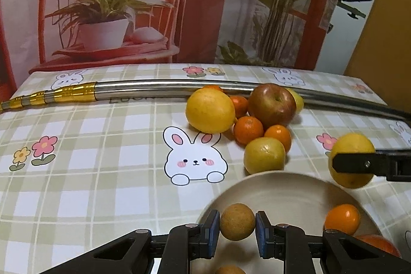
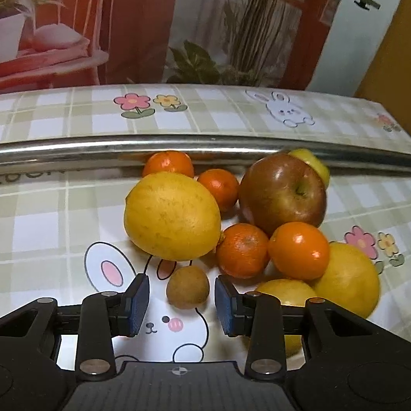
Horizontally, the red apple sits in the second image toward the right.
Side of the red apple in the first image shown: right.
